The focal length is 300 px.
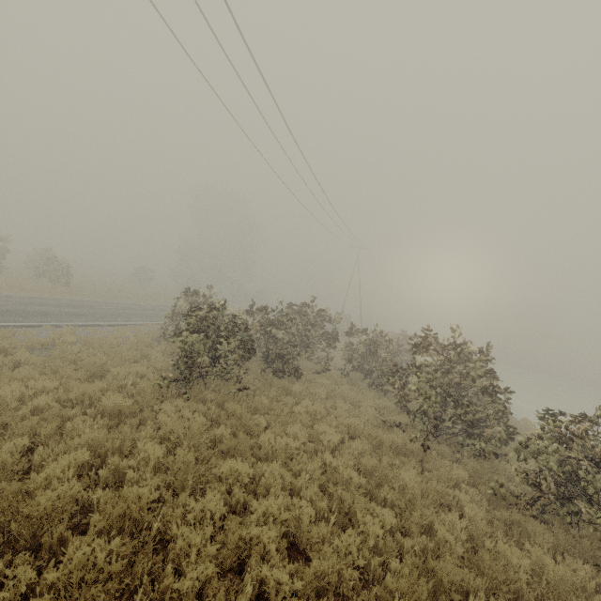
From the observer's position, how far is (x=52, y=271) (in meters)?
23.9

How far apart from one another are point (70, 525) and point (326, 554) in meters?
3.66

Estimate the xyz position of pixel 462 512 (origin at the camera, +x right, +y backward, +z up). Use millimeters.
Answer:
(3592, -6664, -4696)

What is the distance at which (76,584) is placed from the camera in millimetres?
3244

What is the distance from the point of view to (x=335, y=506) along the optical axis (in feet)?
17.6

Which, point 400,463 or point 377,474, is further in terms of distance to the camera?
point 400,463

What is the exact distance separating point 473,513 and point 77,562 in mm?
6782

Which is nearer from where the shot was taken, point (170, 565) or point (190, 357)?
point (170, 565)

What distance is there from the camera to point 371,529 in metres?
4.75

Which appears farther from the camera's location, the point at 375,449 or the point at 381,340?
the point at 381,340

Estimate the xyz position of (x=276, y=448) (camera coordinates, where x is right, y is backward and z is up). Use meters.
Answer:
(-0.55, -6.89, -3.39)

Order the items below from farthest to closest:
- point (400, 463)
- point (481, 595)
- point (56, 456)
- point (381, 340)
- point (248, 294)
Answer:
point (248, 294)
point (381, 340)
point (400, 463)
point (56, 456)
point (481, 595)

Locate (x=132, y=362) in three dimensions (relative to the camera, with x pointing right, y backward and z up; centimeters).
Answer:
(-607, -1088, -223)

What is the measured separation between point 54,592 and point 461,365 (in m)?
9.07

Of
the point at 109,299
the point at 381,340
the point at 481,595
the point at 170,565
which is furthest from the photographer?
the point at 109,299

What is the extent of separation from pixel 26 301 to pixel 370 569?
19.4 metres

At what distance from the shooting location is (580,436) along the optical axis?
5.98 m

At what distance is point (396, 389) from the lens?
11023 mm

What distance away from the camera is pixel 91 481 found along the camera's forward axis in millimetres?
5090

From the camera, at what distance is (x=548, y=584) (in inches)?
184

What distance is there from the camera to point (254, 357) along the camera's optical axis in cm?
1455
